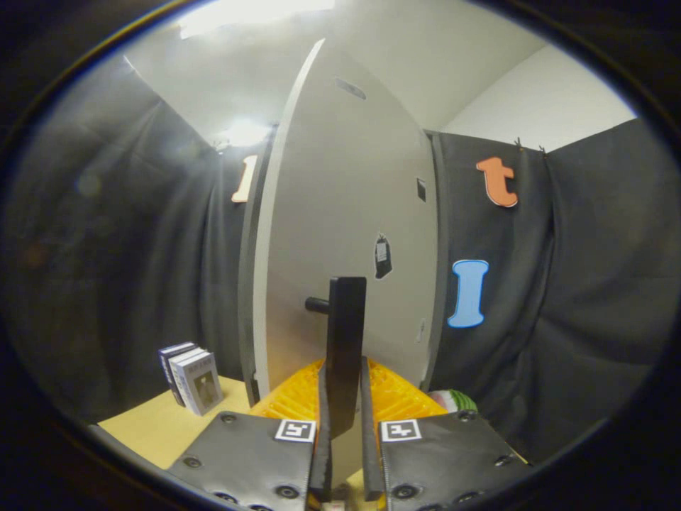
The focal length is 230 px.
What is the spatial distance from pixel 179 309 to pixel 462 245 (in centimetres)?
125.6

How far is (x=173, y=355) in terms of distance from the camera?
466mm

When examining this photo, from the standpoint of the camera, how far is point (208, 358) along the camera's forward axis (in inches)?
22.00

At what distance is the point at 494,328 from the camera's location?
753mm

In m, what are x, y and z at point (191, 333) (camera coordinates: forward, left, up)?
(0.895, 0.724, -0.420)

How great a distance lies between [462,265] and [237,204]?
40.17 inches

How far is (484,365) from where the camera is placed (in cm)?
74.6

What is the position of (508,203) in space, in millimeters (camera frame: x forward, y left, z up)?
(788, -719, 269)

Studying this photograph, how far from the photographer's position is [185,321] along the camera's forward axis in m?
0.871

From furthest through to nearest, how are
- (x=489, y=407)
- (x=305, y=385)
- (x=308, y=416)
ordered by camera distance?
(x=489, y=407) > (x=305, y=385) > (x=308, y=416)

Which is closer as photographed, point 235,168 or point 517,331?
point 517,331

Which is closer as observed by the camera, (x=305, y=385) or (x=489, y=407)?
(x=305, y=385)

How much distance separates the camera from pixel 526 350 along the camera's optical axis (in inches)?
27.56

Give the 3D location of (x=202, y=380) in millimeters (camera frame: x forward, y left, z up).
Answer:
(511, 424, -420)

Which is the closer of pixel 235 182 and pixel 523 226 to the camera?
pixel 523 226

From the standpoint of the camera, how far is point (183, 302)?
876 millimetres

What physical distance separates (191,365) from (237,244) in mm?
633

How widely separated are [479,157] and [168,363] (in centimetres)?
143.8

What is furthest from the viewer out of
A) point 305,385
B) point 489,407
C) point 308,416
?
point 489,407

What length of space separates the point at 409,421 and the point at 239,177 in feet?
3.949

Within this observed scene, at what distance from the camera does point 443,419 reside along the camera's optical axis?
0.060 meters

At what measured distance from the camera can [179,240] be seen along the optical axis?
86.9cm

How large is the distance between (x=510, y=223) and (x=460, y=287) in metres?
0.390
